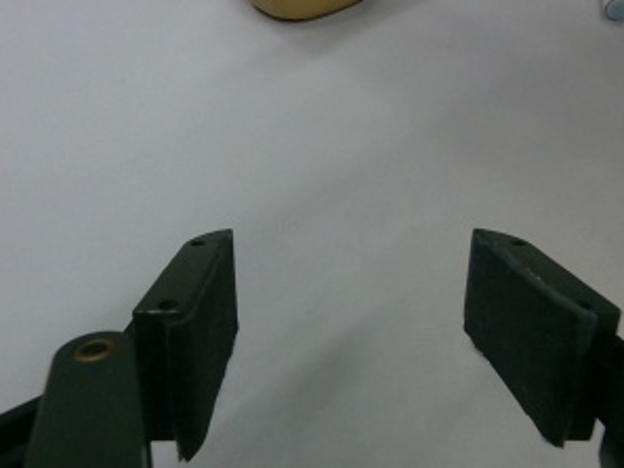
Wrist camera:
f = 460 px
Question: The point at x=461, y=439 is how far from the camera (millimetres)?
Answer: I'd say 128 mm.

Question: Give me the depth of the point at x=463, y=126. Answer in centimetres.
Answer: Depth: 19.7 cm.

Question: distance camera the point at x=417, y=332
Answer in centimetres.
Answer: The point at x=417, y=332 sits about 14.6 cm away.

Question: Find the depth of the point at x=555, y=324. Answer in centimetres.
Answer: I'd estimate 7.3 cm.

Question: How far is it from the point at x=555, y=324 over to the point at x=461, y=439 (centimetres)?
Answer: Around 7.1 cm, point to point.

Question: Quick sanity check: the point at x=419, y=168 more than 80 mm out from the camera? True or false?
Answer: True.

